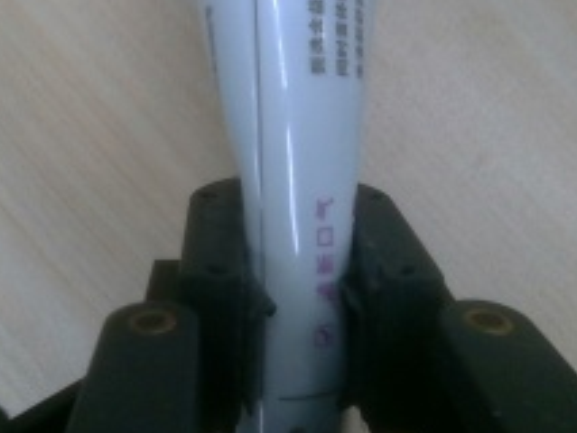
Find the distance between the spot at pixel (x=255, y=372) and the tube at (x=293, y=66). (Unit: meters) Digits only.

0.04

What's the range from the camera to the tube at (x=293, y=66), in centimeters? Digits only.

7

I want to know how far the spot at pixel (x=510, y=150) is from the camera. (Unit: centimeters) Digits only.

15

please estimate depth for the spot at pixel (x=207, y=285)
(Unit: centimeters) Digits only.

7

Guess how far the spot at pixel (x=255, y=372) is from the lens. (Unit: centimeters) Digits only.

8

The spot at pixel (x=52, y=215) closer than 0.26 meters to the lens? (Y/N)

Y.

